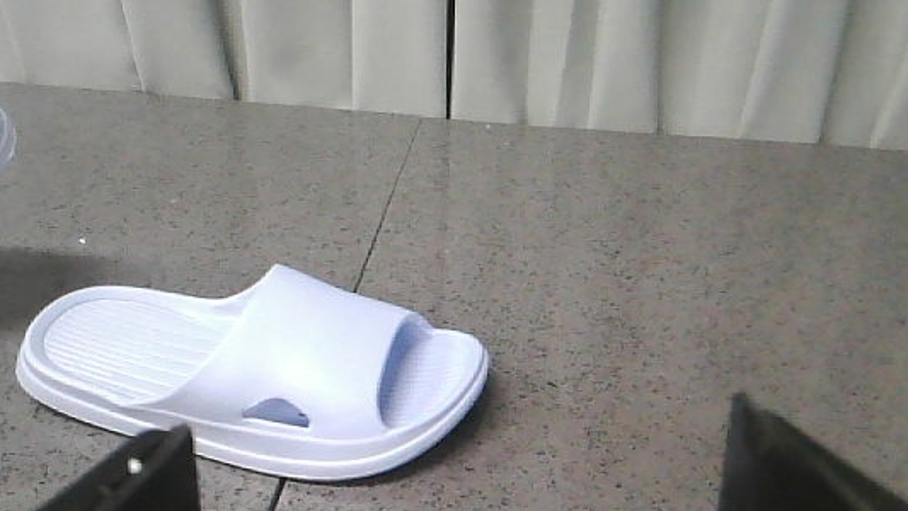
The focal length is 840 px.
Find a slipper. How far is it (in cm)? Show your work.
Location: (300, 378)
Endpoints: (224, 462), (281, 265)
Size in the image = √((281 − 224)² + (462 − 265)²) = 205 px
Real size ≈ 10.2 cm
Depth = focal length × real size ÷ size in the image = 840 × 10.2 ÷ 205 = 41.8 cm
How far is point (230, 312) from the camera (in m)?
0.460
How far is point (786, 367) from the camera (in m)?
0.478
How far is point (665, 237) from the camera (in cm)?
60.0
